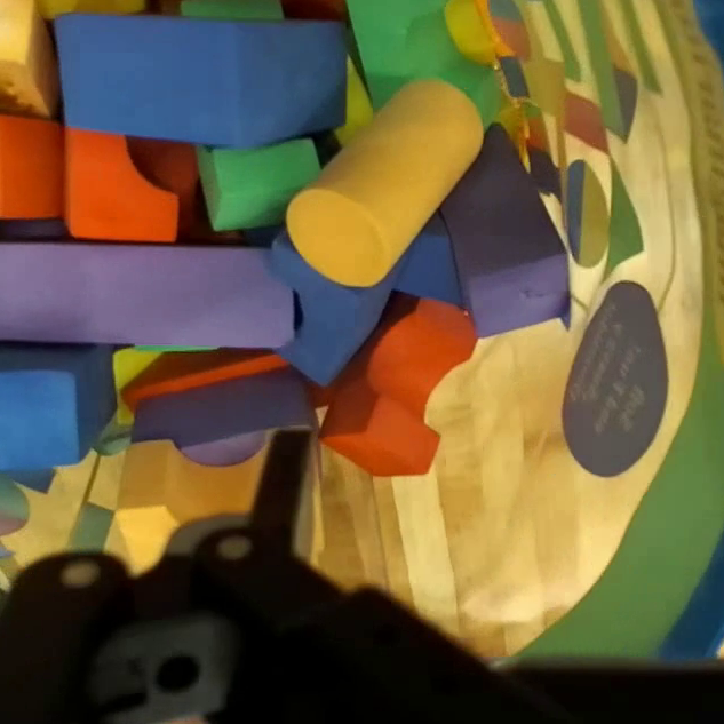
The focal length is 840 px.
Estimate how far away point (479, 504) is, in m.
0.517
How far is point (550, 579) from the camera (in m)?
0.540
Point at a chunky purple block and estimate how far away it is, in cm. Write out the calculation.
Location: (68, 294)
Edges: (100, 343), (102, 244)
Size in the image = √((102 − 100)² + (343 − 244)²) = 99 px
Actual size ≈ 3.8 cm
Distance from the camera = focal length × actual size ÷ size in the image = 840 × 3.8 ÷ 99 = 32.2 cm
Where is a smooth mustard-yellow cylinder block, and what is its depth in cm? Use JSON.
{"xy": [363, 208], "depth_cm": 26.4}
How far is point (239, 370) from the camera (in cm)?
37.6
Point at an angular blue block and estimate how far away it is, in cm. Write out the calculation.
Location: (180, 79)
Edges: (61, 76), (344, 87)
Size in the image = √((344 − 61)² + (87 − 76)²) = 283 px
Actual size ≈ 9.9 cm
Distance from the camera = focal length × actual size ÷ size in the image = 840 × 9.9 ÷ 283 = 29.4 cm
